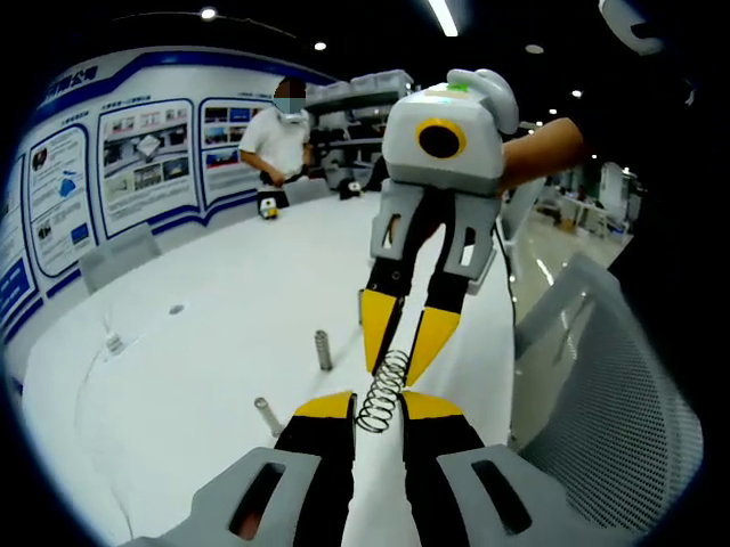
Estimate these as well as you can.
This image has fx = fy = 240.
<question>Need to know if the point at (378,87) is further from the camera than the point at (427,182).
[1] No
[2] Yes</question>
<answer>[2]</answer>
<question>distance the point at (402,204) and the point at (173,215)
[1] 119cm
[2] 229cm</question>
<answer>[2]</answer>
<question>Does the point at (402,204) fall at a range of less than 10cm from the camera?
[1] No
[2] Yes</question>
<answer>[1]</answer>
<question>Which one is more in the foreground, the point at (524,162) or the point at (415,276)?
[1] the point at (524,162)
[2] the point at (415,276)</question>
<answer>[1]</answer>
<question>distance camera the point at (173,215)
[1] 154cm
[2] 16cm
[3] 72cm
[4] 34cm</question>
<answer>[1]</answer>
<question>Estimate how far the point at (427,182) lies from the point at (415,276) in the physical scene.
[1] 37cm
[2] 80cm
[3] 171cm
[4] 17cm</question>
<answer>[1]</answer>
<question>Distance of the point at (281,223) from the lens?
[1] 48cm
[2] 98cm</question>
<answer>[2]</answer>
